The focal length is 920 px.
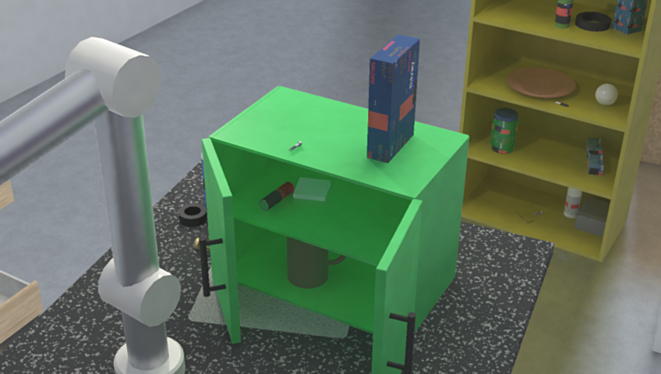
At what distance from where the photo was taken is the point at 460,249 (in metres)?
1.68

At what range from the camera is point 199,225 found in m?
1.74

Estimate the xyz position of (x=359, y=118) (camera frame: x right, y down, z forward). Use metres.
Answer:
(0.048, -0.112, 1.512)

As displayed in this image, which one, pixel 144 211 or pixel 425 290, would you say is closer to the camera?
pixel 144 211

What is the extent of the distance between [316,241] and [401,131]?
22.0 cm

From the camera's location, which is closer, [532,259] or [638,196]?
[532,259]

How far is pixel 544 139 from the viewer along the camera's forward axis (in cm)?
340.0

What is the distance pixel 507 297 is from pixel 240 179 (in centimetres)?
49.7

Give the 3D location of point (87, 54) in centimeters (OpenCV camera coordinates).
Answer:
(-29.5, -16.1, 112.0)

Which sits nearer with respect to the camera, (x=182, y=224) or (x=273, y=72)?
(x=182, y=224)

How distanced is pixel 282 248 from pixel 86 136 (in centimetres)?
248.8

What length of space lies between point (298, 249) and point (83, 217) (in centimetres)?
208.3

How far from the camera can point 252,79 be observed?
442.1 cm

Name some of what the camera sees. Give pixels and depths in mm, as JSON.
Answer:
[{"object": "tile", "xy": [312, 188], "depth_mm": 1571}, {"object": "battery", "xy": [277, 195], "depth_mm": 1534}]

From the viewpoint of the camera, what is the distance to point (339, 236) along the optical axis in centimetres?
146.9

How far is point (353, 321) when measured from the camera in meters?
1.50

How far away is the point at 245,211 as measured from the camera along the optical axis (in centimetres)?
152.6

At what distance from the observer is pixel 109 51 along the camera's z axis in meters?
1.11
